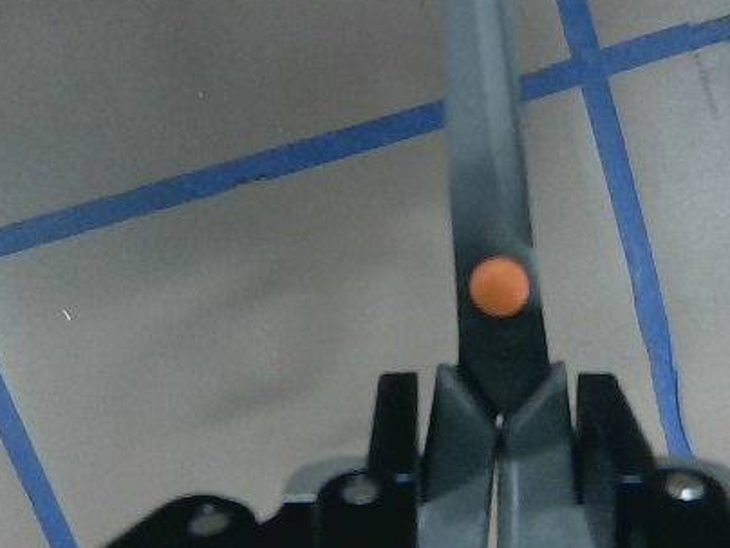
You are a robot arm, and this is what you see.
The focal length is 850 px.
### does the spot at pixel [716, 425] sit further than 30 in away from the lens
no

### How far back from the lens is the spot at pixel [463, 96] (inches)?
Somewhere near 5.6 in.

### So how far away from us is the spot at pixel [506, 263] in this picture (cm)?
It's about 14.2 cm away.

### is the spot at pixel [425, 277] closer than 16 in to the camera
yes

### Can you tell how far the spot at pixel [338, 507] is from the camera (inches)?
Somewhere near 4.3 in.

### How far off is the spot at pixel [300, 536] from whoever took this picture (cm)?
It's roughly 11.0 cm from the lens.

